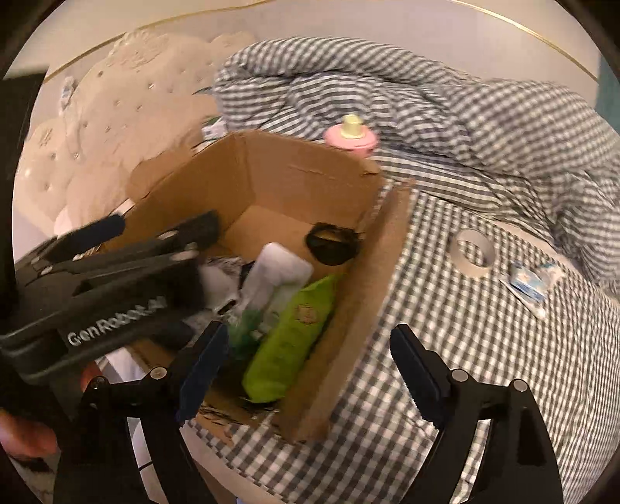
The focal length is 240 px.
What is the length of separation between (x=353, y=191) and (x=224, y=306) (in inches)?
8.34

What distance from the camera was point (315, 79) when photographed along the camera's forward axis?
402mm

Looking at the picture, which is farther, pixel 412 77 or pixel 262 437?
pixel 412 77

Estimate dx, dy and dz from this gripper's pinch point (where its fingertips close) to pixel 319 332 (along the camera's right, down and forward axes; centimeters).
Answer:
(0.7, 2.8, 7.7)

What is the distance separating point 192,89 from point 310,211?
1129 mm

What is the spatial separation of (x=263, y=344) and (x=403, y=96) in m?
0.45

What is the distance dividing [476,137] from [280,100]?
40.8cm

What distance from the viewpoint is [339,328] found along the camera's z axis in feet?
0.53

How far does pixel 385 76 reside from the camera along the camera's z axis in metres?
0.38

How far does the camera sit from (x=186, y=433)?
0.20 metres

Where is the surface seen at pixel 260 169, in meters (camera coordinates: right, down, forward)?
(-0.077, -0.138, 0.345)

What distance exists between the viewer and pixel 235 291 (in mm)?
269

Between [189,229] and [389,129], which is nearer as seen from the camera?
[189,229]

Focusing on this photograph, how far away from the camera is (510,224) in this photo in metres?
0.38

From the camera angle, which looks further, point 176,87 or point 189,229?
point 176,87

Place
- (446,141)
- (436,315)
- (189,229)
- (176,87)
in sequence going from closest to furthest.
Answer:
1. (189,229)
2. (436,315)
3. (446,141)
4. (176,87)

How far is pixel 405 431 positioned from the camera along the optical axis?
7.80 inches

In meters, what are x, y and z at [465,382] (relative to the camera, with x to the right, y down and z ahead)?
(0.055, 0.044, 0.064)

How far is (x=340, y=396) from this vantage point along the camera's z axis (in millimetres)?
231

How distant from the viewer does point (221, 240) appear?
14.60 inches

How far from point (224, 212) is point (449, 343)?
380 millimetres

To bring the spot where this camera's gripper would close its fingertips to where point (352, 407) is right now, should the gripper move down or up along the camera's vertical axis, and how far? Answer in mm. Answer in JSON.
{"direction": "down", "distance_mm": 126}

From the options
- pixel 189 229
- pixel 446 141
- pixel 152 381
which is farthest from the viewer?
pixel 446 141

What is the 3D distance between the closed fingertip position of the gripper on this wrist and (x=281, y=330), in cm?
7.8

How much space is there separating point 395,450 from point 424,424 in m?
0.04

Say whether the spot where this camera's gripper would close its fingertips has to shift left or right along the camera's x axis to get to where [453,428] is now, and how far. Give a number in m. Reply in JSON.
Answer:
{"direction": "right", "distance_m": 0.040}

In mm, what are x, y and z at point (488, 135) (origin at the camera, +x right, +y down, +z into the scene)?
(298, -208, 277)
